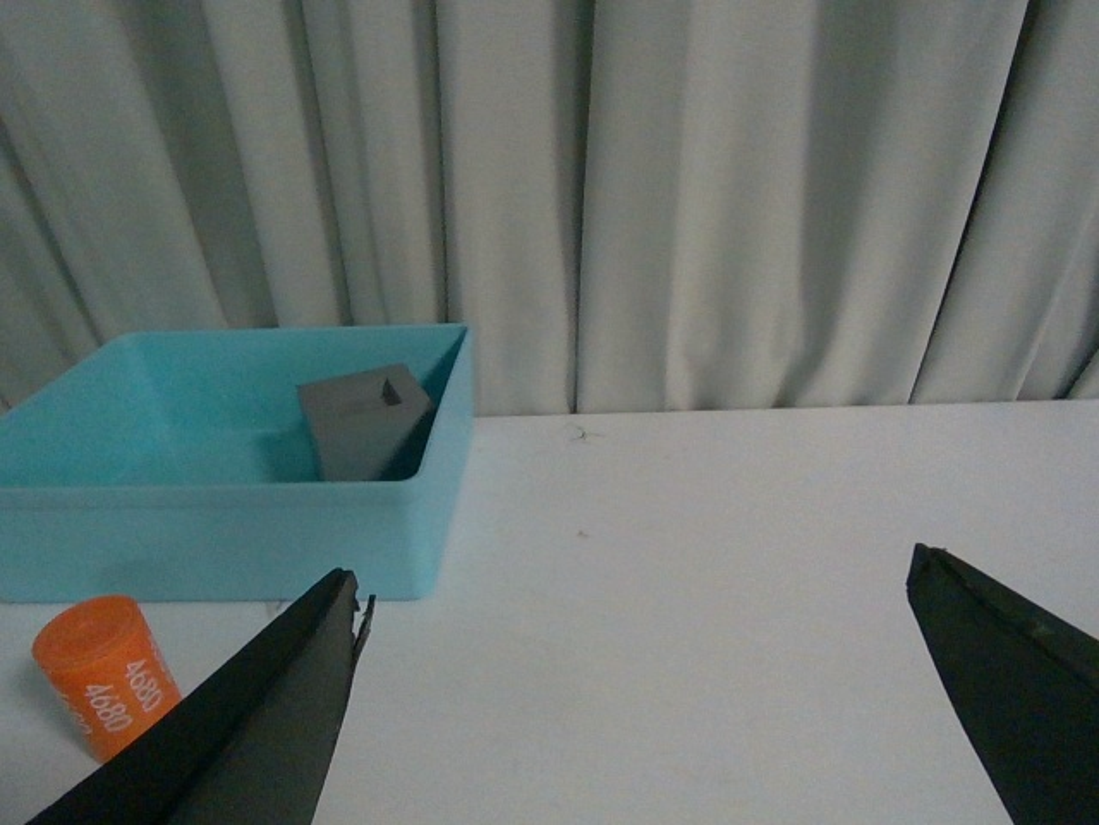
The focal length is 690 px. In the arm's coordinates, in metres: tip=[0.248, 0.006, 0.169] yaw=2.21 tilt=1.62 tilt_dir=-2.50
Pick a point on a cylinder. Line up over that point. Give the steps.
Cylinder: at (105, 676)
Where the gripper would land: below the picture
Gap right in the picture ≈ -0.227 m
Gap up in the picture ≈ 0.152 m
Picture right, in the arm's axes = (cos(yaw), sin(yaw)) = (cos(2.21), sin(2.21)) = (-0.597, 0.803)
Picture up, in the arm's axes = (-sin(yaw), cos(yaw)) = (-0.803, -0.597)
Move = gap right × picture right + gap up × picture up = -0.227 × (-0.597, 0.803) + 0.152 × (-0.803, -0.597) = (0.013, -0.273) m
Goal = tip + move = (0.248, 0.006) + (0.013, -0.273) = (0.261, -0.267) m
Distance to move = √(0.013² + (-0.273)²) = 0.273 m
Already lined up (within 0.02 m)? 0.273 ≥ 0.02, so no
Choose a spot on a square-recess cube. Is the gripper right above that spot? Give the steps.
Square-recess cube: at (363, 421)
Where the gripper would land: below the picture
Gap right in the picture ≈ -0.148 m
Gap up in the picture ≈ 0.354 m
Picture right, in the arm's axes = (cos(yaw), sin(yaw)) = (cos(2.21), sin(2.21)) = (-0.597, 0.803)
Picture up, in the arm's axes = (-sin(yaw), cos(yaw)) = (-0.803, -0.597)
Move = gap right × picture right + gap up × picture up = -0.148 × (-0.597, 0.803) + 0.354 × (-0.803, -0.597) = (-0.196, -0.330) m
Goal = tip + move = (0.248, 0.006) + (-0.196, -0.330) = (0.052, -0.324) m
Distance to move = √((-0.196)² + (-0.330)²) = 0.384 m
Lined up (within 0.02 m)? 0.384 ≥ 0.02, so no
